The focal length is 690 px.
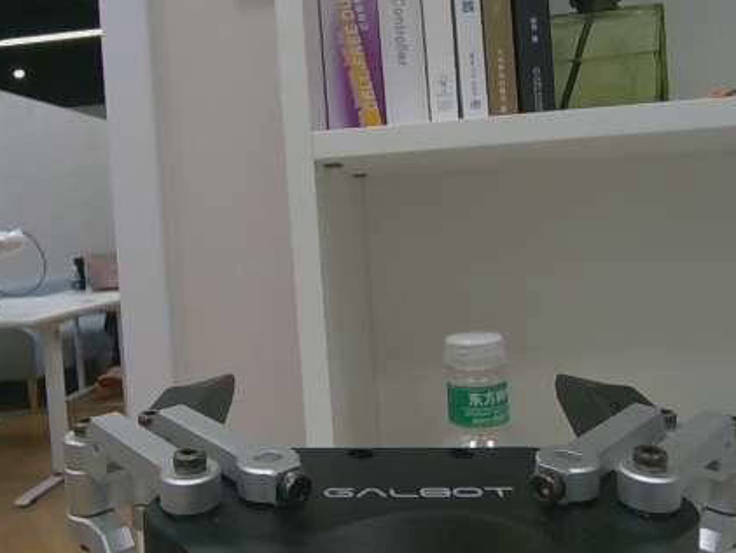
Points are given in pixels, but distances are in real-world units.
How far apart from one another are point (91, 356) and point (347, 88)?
4257mm

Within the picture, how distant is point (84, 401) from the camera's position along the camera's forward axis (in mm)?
3959

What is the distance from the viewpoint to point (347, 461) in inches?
6.18

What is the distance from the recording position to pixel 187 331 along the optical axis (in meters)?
0.72

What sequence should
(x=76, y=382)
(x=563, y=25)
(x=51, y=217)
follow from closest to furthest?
(x=563, y=25) < (x=76, y=382) < (x=51, y=217)

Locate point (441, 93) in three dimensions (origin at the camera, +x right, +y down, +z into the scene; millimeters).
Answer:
(51, -128, 474)

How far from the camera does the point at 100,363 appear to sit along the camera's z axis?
4.37 metres

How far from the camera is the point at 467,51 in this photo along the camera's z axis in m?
0.47

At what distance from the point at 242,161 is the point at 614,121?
39.5cm

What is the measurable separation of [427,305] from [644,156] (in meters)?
0.24

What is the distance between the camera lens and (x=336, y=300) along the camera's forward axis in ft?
1.60

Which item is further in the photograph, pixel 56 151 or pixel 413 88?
pixel 56 151

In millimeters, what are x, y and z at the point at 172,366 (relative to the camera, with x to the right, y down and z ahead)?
(-202, 92, 712)

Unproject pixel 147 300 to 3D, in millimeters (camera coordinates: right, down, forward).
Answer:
(-228, 24, 709)

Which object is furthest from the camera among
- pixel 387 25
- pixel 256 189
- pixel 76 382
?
pixel 76 382

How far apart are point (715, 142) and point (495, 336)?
233 millimetres

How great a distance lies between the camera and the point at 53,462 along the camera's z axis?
3060 millimetres

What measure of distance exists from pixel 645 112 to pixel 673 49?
27.1 cm

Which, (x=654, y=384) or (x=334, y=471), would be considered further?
(x=654, y=384)

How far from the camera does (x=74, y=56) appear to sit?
246.91 inches

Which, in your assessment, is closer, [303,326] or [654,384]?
[303,326]

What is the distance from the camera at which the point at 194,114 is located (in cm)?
69.5

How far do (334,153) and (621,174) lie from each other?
1.082 feet
